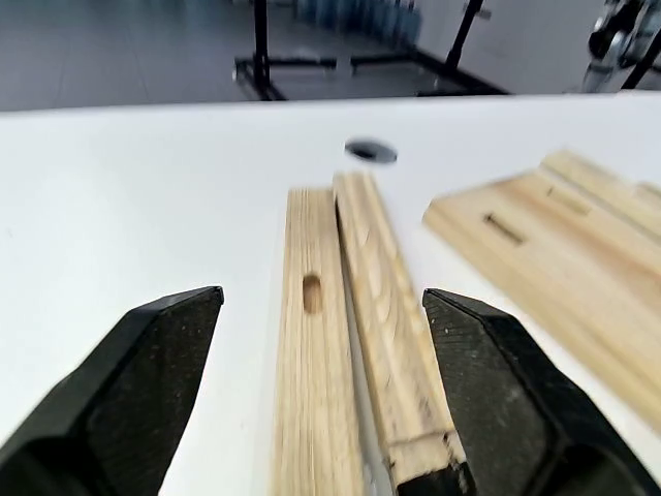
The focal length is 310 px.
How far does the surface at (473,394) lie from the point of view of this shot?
0.070 m.
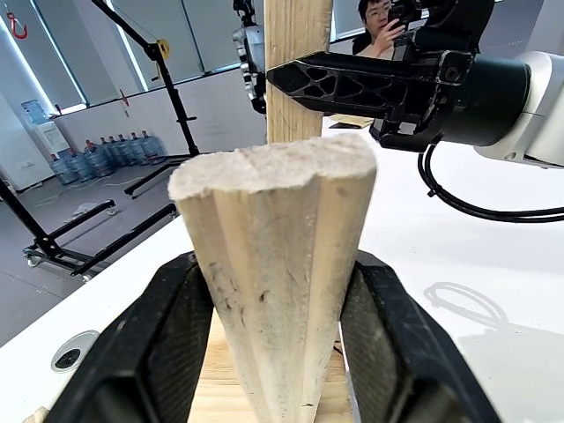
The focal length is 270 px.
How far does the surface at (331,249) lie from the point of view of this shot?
0.066 m.
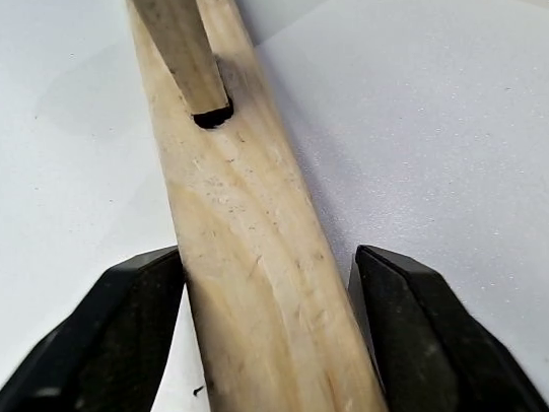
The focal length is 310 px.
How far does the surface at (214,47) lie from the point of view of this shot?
0.107 m.
